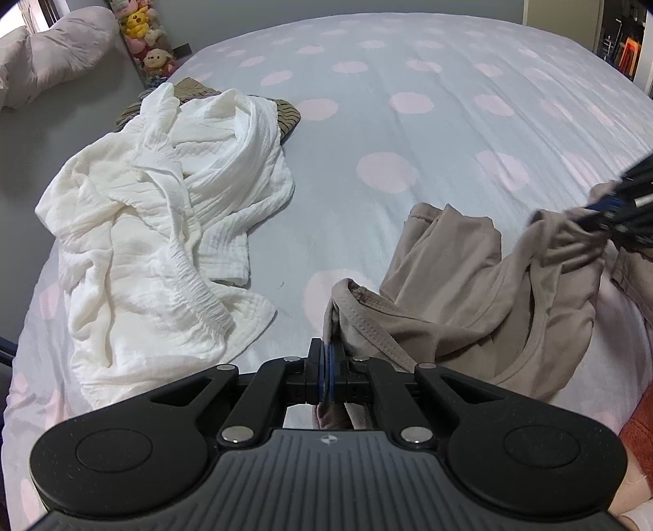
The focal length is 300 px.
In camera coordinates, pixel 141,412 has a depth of 60 mm.
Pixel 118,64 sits 1143 mm from the camera.
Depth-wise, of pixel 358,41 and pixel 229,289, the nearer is pixel 229,289.
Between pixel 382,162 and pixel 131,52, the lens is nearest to pixel 382,162.
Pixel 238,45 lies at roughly 766 mm from the camera.
